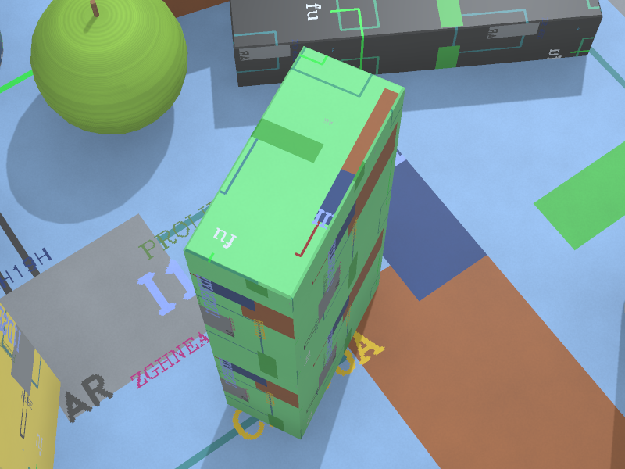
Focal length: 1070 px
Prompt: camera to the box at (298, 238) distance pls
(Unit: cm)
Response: 33.4 centimeters

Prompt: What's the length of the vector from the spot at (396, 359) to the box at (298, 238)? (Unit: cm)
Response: 18.4 centimeters

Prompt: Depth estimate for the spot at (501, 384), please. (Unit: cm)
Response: 49.8 centimeters

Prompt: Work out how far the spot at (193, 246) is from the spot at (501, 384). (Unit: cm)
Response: 21.7 centimeters

